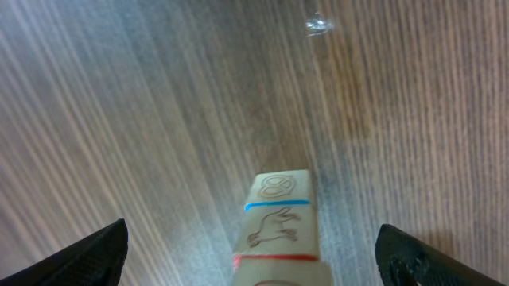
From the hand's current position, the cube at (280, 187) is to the right.
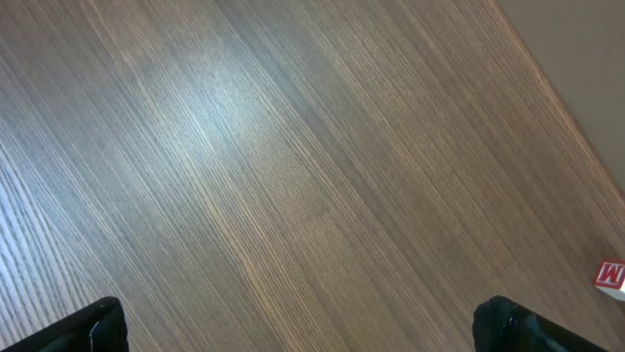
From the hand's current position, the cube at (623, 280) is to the right.
